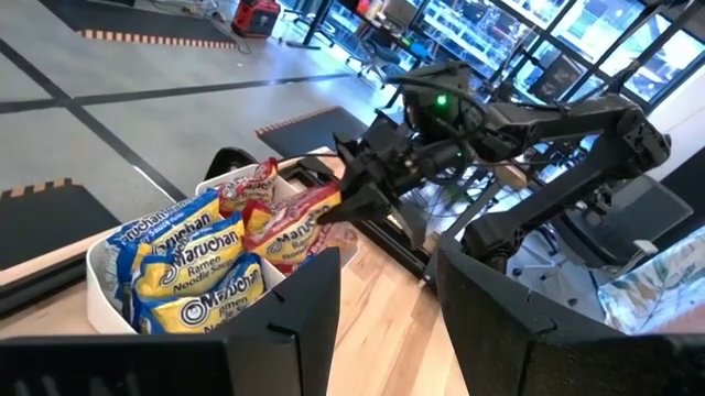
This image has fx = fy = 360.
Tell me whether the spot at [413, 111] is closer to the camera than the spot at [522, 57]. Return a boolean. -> True
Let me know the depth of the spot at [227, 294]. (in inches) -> 12.8 inches.
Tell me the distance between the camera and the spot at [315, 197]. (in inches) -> 17.0 inches.
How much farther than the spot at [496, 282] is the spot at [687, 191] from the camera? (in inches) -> 113.5 inches.
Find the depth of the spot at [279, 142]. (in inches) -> 99.4 inches.
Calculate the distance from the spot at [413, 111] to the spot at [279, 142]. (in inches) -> 87.4 inches.
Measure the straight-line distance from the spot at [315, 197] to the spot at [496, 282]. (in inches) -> 14.3 inches.
